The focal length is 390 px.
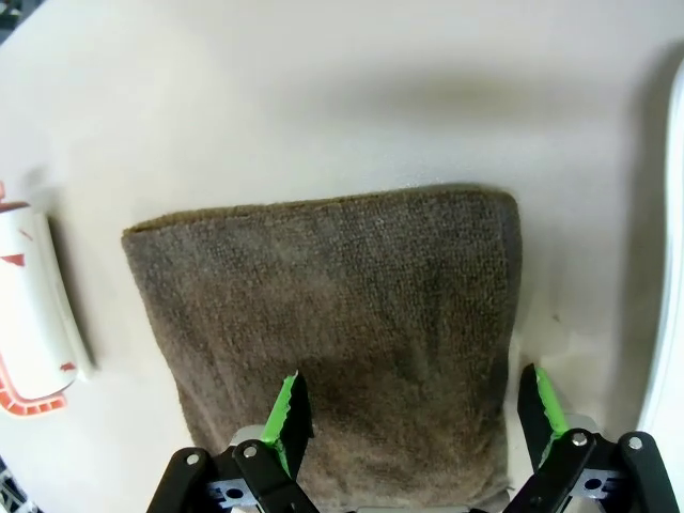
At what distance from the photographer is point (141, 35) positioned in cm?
14.0

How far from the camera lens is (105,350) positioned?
0.20 meters

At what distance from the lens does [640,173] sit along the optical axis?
0.10 meters

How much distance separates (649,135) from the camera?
0.10 m

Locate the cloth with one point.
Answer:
(342,322)

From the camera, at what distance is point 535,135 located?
0.367 ft

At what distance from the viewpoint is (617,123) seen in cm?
10.1

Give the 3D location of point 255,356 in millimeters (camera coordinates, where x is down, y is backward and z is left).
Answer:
(36, -154, 33)

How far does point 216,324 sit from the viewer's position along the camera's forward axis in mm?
155

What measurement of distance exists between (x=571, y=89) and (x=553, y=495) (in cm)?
11.9

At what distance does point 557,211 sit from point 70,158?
0.23 metres

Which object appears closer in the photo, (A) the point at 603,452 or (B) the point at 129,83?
(A) the point at 603,452

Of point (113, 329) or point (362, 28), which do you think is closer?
point (362, 28)

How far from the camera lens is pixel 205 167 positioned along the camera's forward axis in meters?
0.15

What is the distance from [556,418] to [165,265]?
154 millimetres

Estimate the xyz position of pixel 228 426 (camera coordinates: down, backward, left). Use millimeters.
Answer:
(75, -170, 51)

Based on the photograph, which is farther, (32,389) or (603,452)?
(32,389)

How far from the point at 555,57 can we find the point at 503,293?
0.08m
